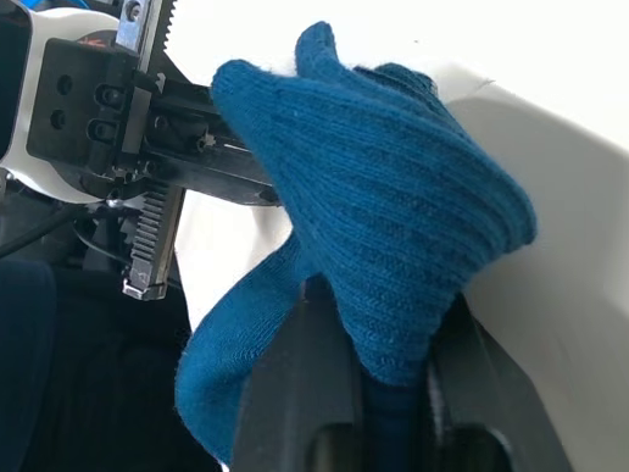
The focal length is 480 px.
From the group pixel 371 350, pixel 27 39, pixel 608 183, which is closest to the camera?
pixel 371 350

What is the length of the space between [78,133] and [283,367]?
113mm

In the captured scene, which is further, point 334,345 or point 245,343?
point 245,343

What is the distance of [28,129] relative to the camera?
0.478 ft

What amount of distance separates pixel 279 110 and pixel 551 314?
6.2 cm

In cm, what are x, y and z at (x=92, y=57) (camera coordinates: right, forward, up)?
(-6.4, 13.6, 5.1)

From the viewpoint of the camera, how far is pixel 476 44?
0.120 m

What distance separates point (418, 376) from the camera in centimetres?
6.2

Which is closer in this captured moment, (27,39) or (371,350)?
(371,350)

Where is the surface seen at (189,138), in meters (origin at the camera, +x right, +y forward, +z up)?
(-0.038, 0.146, 0.030)

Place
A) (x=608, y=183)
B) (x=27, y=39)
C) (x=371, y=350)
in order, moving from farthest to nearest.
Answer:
1. (x=27, y=39)
2. (x=608, y=183)
3. (x=371, y=350)

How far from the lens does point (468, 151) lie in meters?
0.062

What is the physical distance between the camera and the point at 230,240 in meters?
0.241

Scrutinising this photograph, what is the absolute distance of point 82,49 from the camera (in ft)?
0.448

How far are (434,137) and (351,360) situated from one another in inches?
1.20

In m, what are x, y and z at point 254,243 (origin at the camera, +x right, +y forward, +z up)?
(-0.027, 0.215, -0.003)

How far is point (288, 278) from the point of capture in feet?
0.333

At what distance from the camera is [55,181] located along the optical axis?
0.509 feet

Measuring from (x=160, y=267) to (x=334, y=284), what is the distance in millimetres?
117

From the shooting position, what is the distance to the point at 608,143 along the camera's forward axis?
0.087 m

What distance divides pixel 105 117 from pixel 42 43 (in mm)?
31

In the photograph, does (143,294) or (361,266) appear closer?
(361,266)

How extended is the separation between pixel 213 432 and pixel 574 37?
11.4cm
